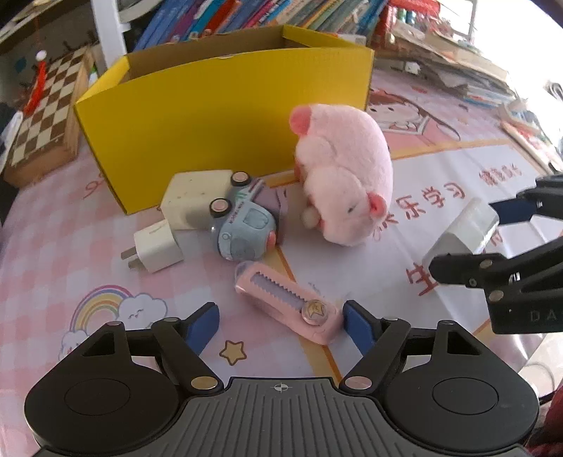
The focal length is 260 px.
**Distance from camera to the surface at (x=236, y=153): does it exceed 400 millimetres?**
no

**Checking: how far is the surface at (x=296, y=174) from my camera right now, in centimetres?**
22.3 centimetres

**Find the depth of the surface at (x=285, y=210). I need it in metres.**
0.172 metres

